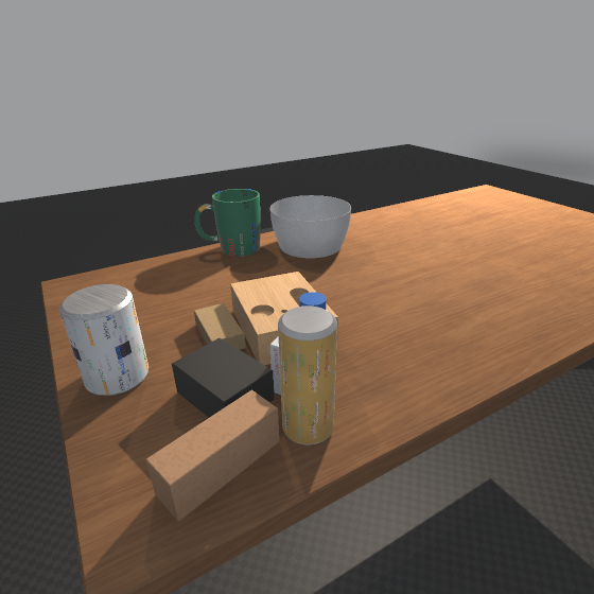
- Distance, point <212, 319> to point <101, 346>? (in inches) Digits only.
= 6.3
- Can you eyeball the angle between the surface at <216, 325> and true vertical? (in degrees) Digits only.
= 90
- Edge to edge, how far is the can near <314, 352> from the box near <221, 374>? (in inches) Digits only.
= 1.1
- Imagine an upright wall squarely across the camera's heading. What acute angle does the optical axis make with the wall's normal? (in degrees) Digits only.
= 30
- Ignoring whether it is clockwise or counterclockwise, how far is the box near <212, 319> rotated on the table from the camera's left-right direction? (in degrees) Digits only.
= 64
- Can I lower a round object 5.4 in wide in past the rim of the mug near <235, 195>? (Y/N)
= N.
